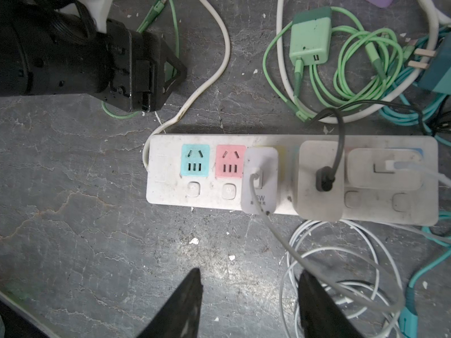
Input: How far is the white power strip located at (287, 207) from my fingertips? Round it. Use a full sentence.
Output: Measured at the fingertips, my distance to the white power strip located at (287, 207) is 0.11 m.
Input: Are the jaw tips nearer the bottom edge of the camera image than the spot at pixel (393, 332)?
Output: No.
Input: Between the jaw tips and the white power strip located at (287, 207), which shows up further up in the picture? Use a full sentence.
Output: In the picture, the white power strip located at (287, 207) appears further up.
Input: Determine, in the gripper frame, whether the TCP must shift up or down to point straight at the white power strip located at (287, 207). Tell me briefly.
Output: You'd move down.
